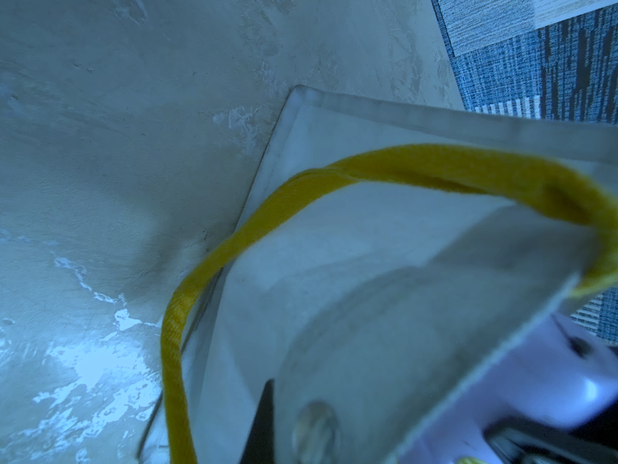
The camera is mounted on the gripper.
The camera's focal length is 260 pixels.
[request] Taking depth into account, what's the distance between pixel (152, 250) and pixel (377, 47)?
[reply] 0.315 meters
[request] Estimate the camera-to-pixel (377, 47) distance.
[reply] 0.307 meters
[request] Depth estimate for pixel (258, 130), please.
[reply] 0.218 meters
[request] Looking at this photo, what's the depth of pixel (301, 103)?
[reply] 0.232 meters
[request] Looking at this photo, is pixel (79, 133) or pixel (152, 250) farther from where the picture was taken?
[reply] pixel (152, 250)
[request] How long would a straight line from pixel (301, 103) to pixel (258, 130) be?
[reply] 0.048 meters
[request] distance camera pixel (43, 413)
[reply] 0.145 meters
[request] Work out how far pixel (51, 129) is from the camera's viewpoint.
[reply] 0.127 meters
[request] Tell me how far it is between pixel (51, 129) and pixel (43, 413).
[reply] 0.158 meters
